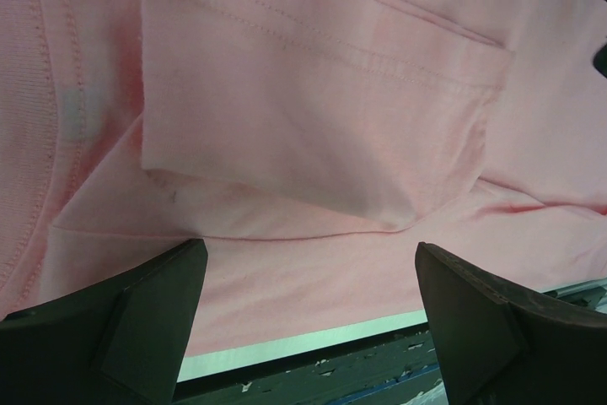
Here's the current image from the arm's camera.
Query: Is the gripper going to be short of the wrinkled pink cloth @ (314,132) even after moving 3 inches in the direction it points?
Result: no
